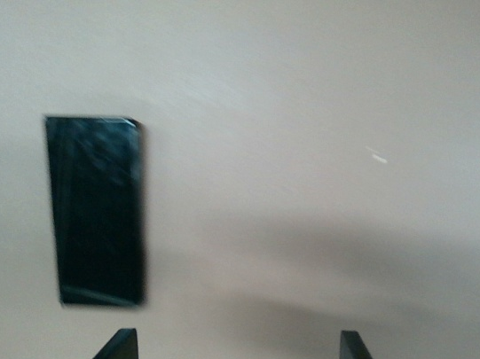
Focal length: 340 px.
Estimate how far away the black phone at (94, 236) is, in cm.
28.0
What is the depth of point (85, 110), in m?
0.276
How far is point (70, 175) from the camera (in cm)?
27.1
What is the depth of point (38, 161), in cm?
28.5
